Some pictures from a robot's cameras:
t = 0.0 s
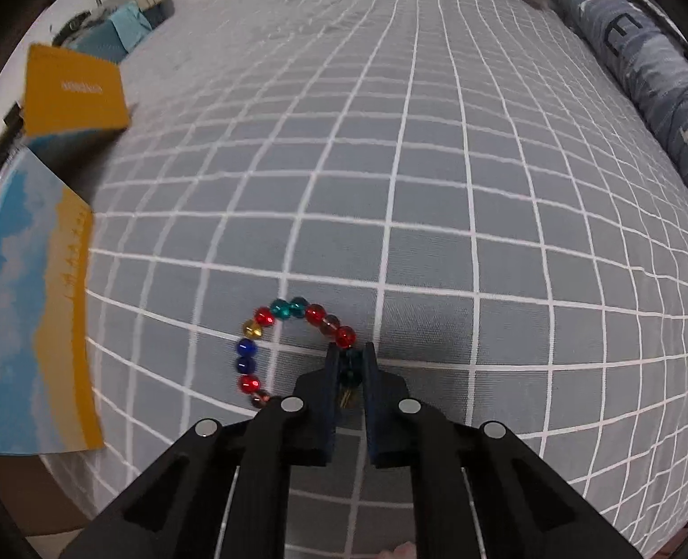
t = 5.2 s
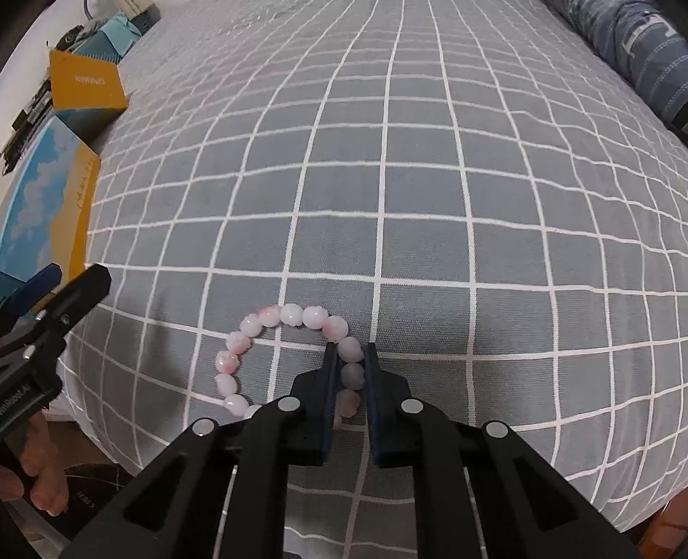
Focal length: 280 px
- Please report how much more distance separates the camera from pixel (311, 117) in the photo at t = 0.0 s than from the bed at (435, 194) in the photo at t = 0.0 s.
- 4.2 centimetres
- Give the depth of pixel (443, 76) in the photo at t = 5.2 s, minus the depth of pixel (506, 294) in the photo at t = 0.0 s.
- 5.5 centimetres
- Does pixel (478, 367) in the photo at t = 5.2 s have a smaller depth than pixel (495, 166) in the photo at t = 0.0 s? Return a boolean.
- True
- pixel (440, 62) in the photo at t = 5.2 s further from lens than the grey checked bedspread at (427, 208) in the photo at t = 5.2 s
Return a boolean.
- True
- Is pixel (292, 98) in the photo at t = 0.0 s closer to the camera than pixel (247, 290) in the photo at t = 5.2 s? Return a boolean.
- False
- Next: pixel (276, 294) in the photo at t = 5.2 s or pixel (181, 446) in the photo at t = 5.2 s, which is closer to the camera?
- Pixel (181, 446) in the photo at t = 5.2 s
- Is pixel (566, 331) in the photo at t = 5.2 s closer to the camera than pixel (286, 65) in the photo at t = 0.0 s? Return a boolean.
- True
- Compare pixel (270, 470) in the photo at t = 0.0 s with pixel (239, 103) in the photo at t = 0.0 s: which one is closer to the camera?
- Pixel (270, 470) in the photo at t = 0.0 s
